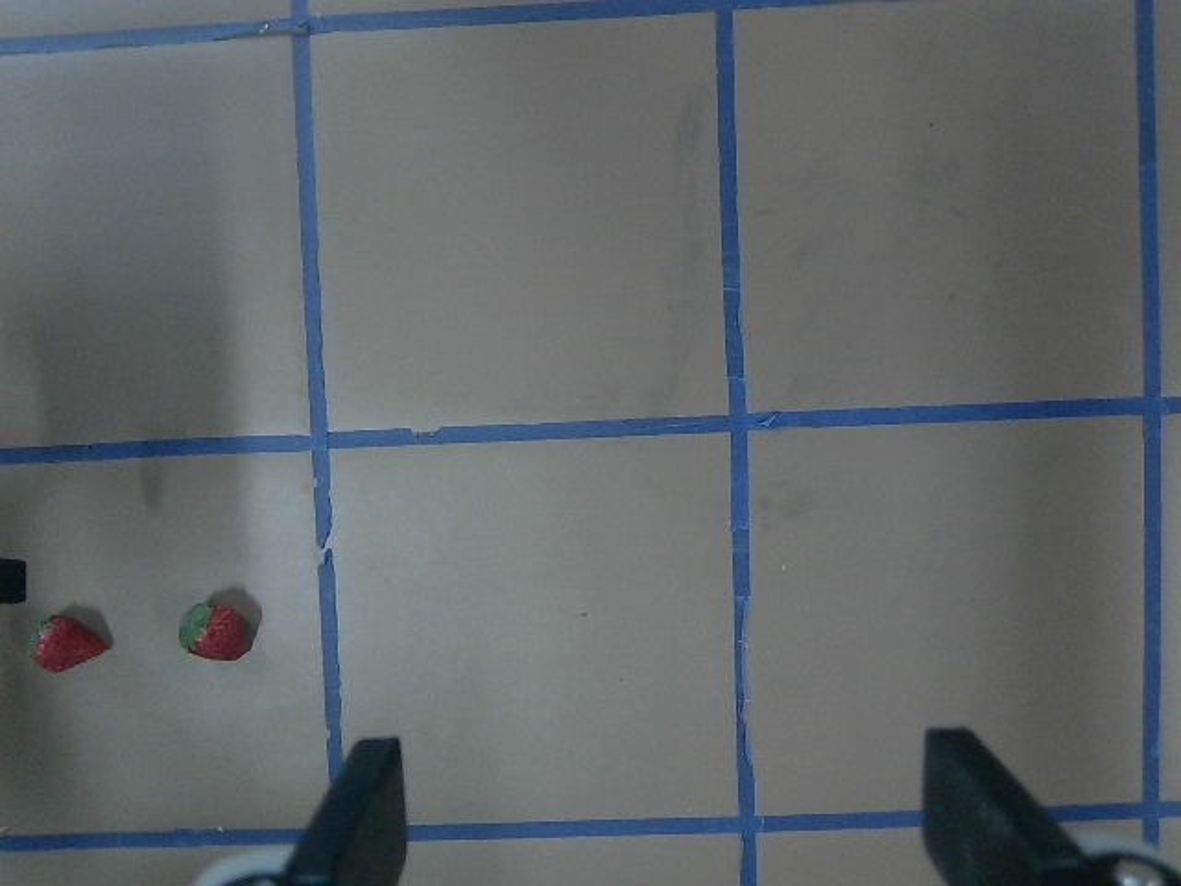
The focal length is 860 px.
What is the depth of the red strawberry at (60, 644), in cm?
46.9
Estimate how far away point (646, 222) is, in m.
0.49
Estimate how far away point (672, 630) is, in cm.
49.7
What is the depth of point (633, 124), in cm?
48.3
